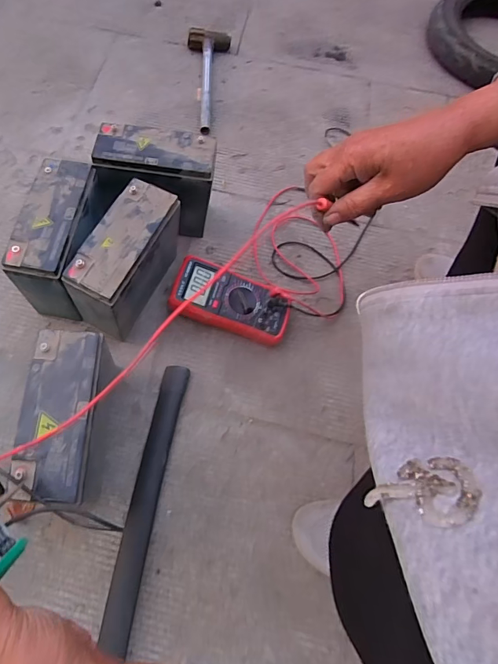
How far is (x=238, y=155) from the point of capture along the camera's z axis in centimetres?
76.0

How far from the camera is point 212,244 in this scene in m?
0.683

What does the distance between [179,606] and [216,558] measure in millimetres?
69

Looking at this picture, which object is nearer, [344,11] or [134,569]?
[134,569]

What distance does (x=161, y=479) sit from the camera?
0.552m

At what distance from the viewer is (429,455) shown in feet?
0.740

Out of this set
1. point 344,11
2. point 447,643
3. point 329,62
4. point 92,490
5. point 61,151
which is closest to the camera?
point 447,643

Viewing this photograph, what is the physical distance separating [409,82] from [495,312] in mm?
935

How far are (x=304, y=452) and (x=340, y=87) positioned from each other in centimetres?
77.8

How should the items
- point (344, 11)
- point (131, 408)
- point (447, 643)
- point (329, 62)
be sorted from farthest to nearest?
point (344, 11) > point (329, 62) > point (131, 408) > point (447, 643)

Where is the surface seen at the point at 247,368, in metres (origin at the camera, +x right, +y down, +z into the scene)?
(-0.013, 0.050, 0.629)

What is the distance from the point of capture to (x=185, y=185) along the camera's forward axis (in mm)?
549

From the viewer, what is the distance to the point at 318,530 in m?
0.548

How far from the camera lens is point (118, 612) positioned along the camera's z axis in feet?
1.638

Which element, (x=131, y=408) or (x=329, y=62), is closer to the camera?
(x=131, y=408)

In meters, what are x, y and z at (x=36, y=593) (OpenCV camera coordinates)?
(-0.268, 0.318, 0.488)

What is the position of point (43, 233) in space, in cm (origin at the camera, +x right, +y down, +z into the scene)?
(-26.3, -12.6, 45.0)

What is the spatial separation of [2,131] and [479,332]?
84.7 centimetres

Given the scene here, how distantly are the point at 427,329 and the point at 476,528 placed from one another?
0.102 m

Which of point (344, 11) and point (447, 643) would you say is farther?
point (344, 11)

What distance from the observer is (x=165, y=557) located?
53.0cm

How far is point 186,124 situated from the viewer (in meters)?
0.781

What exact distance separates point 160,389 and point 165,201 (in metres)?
0.276
